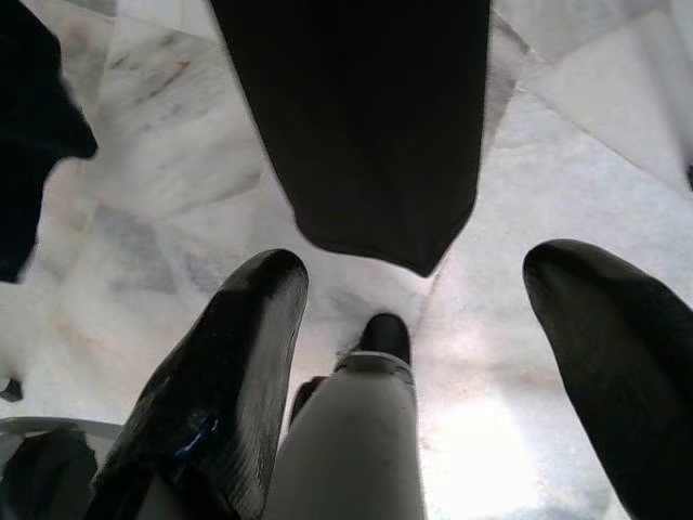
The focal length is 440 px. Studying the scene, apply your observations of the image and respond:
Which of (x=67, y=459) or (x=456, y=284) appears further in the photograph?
(x=456, y=284)

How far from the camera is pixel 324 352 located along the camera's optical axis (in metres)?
0.618

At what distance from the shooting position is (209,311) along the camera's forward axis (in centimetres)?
7.2

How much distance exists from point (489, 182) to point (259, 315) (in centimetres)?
58.7

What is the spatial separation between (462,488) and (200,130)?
63.3cm

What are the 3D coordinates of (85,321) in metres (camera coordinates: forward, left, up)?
(0.652, 0.395, -0.101)

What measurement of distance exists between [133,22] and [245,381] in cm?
79.7

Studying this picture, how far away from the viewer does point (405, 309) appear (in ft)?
1.996

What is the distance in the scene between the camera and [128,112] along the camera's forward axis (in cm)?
66.9

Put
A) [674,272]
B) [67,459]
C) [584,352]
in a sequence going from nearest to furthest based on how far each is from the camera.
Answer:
[584,352]
[67,459]
[674,272]

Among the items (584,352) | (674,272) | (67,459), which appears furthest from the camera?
(674,272)

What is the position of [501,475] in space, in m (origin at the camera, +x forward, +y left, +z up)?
(0.591, -0.208, -0.300)

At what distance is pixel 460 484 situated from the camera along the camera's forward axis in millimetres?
595

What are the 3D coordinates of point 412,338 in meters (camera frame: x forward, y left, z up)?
(0.605, -0.088, -0.117)

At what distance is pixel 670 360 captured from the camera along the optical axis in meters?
0.060

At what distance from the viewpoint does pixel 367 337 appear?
0.583 metres

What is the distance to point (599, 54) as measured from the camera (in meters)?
0.607

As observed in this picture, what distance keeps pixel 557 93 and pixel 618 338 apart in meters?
0.638

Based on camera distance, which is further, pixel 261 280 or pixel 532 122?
pixel 532 122

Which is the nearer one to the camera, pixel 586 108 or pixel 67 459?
pixel 67 459

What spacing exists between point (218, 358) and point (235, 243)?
0.596 meters

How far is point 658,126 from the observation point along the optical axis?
59.4cm

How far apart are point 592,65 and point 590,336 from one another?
667mm
